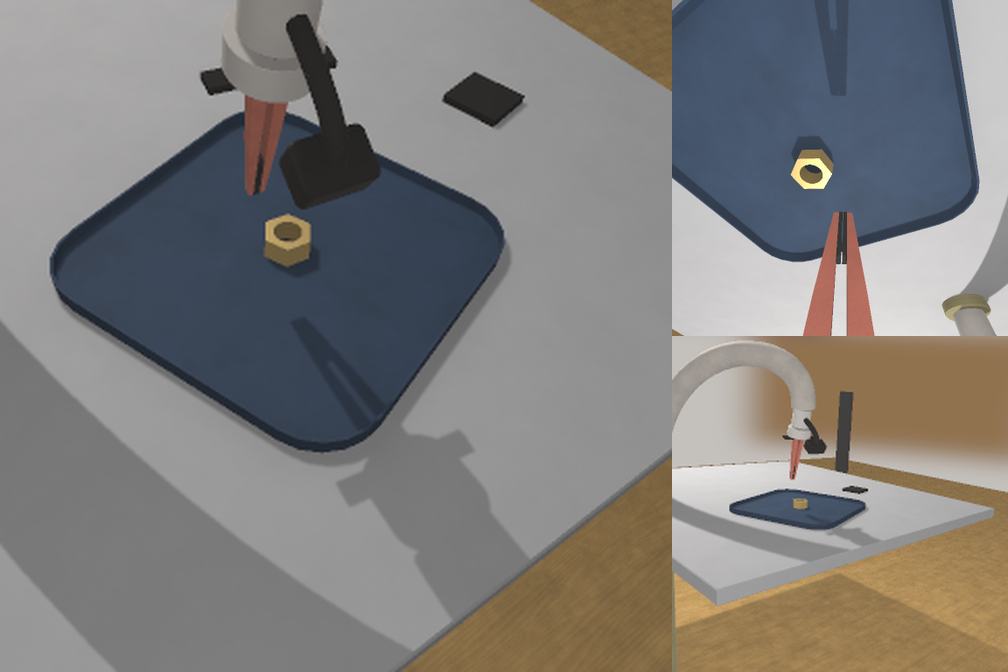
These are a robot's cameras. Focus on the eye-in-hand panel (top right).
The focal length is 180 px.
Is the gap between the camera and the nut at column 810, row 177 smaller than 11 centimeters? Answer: No.
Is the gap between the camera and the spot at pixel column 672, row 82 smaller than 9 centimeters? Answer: No.
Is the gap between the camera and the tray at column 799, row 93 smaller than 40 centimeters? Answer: Yes.
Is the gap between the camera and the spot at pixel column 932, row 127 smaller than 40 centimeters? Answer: Yes.
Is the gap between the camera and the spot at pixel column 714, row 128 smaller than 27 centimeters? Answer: Yes.
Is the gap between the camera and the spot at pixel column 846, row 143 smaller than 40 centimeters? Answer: Yes.
